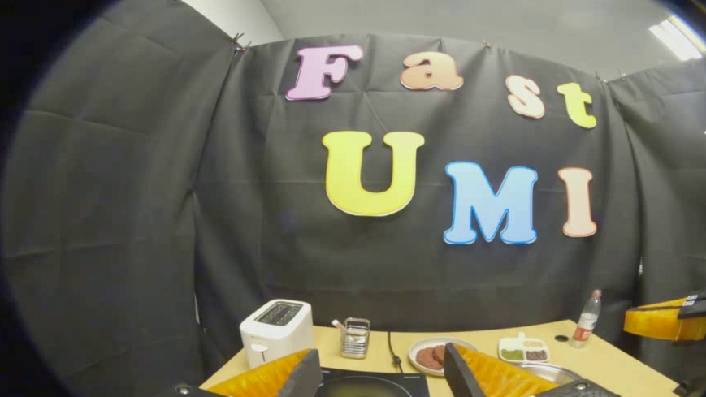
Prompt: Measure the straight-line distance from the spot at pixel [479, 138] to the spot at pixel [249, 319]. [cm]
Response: About 104.0 cm apart.

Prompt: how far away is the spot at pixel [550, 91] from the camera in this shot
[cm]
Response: Approximately 88.4 cm.

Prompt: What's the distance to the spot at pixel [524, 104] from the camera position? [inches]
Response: 35.3 in, roughly.

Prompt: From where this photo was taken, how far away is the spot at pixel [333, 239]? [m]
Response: Depth: 0.925 m.

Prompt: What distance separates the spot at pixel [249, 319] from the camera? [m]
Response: Somewhere near 0.560 m.

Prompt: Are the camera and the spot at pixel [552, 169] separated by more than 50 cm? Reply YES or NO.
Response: YES.

